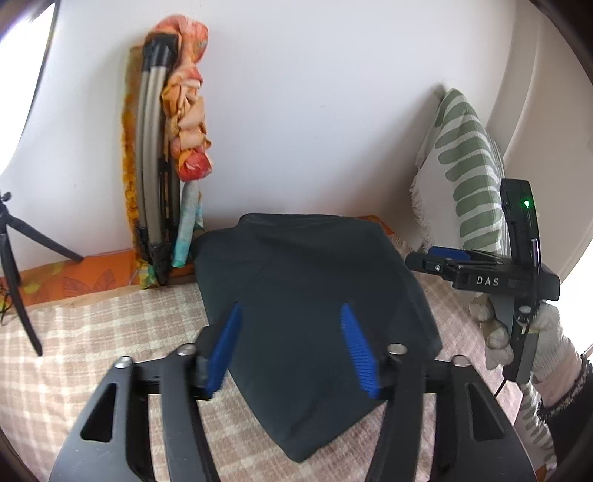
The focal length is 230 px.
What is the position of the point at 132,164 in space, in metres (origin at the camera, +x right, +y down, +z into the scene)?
(-0.193, -0.097, 0.213)

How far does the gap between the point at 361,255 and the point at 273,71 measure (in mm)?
264

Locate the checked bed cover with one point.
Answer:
[93,334]

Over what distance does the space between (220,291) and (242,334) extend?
0.182 feet

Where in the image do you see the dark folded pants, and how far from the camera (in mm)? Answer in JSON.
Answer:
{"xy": [315, 297], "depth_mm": 239}

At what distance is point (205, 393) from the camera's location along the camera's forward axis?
2.44 inches

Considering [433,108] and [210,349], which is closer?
[210,349]

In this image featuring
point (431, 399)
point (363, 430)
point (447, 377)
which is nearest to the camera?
point (447, 377)

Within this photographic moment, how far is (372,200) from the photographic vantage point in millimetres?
540

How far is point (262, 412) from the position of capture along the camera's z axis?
16.1 cm

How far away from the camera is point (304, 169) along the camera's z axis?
0.377 meters

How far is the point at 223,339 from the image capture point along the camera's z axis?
3.40 inches

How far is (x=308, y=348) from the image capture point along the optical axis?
0.653ft

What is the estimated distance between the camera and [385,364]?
0.231 ft

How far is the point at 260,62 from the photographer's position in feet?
0.707

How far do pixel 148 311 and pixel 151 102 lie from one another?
23.7 cm

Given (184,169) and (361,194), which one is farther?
(361,194)

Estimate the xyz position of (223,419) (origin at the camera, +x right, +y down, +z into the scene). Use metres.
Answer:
(-0.071, 0.177, 0.175)

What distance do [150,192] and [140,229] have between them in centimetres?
7.2
